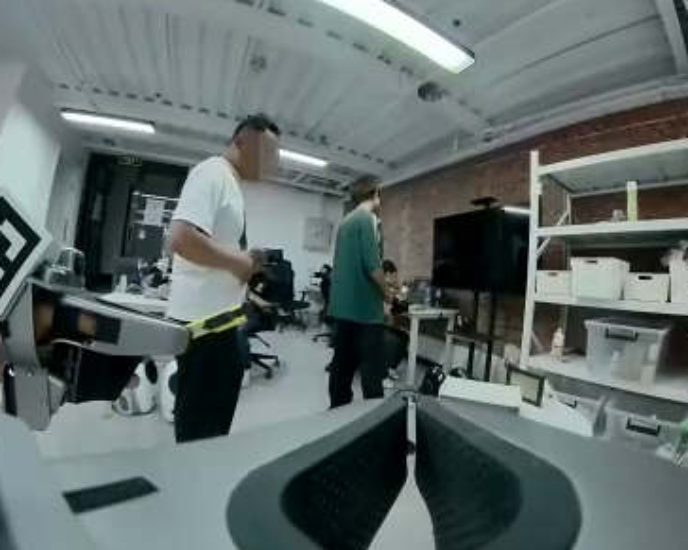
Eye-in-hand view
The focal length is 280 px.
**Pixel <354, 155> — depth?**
434.2 cm

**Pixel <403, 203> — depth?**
413.9 cm

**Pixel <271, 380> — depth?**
267.5 cm

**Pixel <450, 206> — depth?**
318.2 cm

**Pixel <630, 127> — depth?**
130.4 cm

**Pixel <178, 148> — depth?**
456.1 cm

